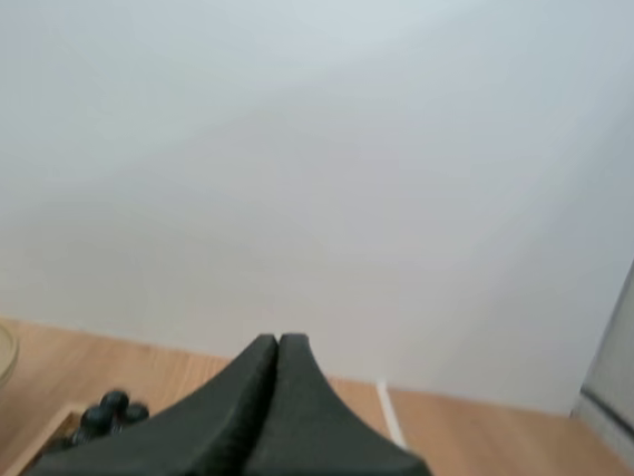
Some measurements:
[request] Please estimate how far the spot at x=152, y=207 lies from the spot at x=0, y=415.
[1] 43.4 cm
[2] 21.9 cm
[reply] 2
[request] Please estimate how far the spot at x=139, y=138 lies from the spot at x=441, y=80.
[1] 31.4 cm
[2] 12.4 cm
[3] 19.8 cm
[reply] 1
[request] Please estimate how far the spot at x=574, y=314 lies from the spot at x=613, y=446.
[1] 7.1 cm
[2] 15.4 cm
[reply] 2
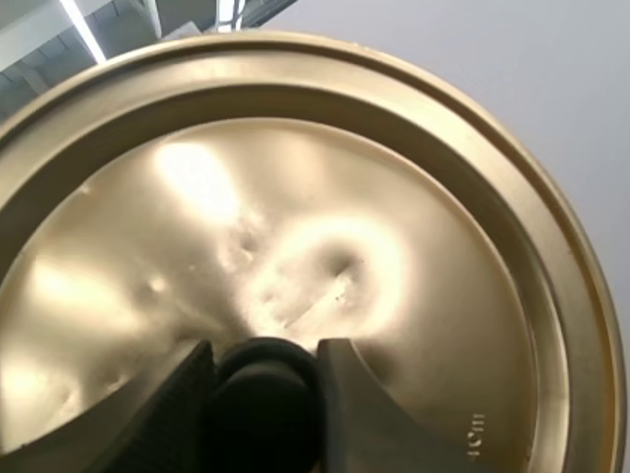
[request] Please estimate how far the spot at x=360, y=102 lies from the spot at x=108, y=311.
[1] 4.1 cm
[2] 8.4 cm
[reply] 2
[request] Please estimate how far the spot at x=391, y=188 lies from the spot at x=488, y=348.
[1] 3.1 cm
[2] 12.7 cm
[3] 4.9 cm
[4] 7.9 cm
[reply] 3
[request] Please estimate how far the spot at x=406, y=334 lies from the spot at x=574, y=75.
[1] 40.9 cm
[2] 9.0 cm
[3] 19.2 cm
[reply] 1
